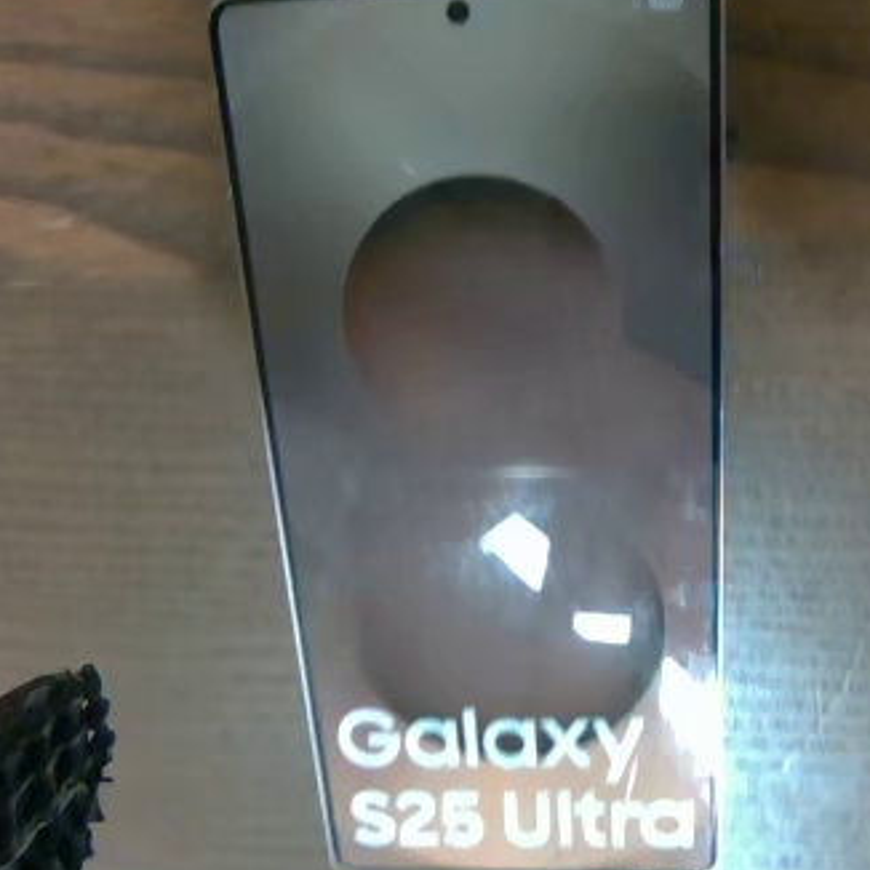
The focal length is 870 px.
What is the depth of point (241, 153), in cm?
13.4
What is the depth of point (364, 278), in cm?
13.9
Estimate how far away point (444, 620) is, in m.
0.156
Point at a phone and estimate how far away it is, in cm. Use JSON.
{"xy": [473, 116], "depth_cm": 13.2}
